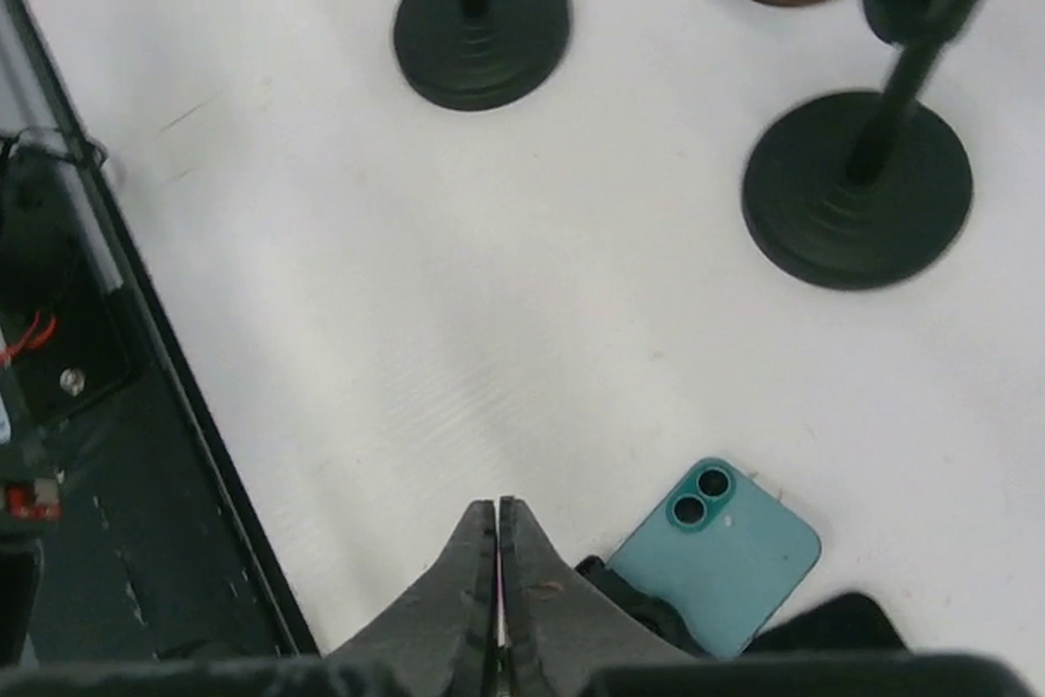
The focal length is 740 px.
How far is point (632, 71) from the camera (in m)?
0.437
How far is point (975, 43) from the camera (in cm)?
40.1
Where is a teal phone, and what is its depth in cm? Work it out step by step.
Location: (723, 550)
Opposite edges: (659, 503), (778, 605)
Size in the image = √((778 - 659)² + (605 - 503)²) = 157 px
Actual size ≈ 6.9 cm
Distance from the camera = focal length × actual size / size in the image = 740 × 6.9 / 157 = 32.5 cm
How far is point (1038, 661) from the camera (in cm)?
32.1
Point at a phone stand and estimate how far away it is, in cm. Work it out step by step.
Location: (479, 47)
Opposite edges: (397, 55), (561, 55)
Size in the image = 561 - 397 = 164 px
Actual size ≈ 10.2 cm
Distance from the camera = focal length × actual size / size in the image = 740 × 10.2 / 164 = 46.0 cm
